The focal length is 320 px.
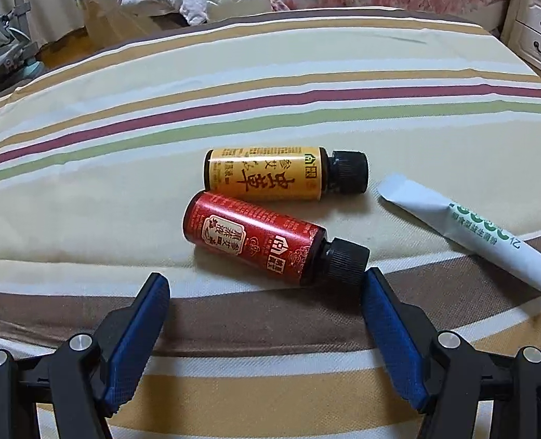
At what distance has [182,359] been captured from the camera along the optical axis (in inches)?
4.37

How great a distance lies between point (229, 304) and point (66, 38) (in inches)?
112.91

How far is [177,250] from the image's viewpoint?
13.7cm

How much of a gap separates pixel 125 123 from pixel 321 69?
0.141 metres

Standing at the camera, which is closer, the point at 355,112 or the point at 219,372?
the point at 219,372

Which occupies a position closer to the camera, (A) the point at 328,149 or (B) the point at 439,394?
(B) the point at 439,394

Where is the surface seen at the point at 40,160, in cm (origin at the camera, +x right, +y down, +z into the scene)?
(-16.5, -4.0, 18.2)

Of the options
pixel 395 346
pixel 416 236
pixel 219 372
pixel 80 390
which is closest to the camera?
pixel 80 390

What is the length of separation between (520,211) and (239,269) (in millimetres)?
146

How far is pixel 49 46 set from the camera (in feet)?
6.128

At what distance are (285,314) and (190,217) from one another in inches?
2.08

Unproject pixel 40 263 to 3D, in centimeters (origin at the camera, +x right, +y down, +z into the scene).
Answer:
(-12.1, 2.6, 13.6)

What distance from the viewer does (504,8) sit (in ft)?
3.380

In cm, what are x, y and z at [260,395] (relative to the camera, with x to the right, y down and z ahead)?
(-0.3, 6.4, 10.3)

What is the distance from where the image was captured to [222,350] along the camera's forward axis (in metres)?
0.113

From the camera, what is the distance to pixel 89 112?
0.671ft

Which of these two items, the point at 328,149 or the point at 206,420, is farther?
the point at 328,149

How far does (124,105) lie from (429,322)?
0.225 m

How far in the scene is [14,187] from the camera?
0.170 meters

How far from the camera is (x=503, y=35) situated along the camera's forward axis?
3.695 ft

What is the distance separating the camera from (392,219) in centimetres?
13.6

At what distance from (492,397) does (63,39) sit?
116.91 inches

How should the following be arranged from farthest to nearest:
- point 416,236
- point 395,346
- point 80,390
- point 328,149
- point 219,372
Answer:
1. point 328,149
2. point 416,236
3. point 219,372
4. point 395,346
5. point 80,390
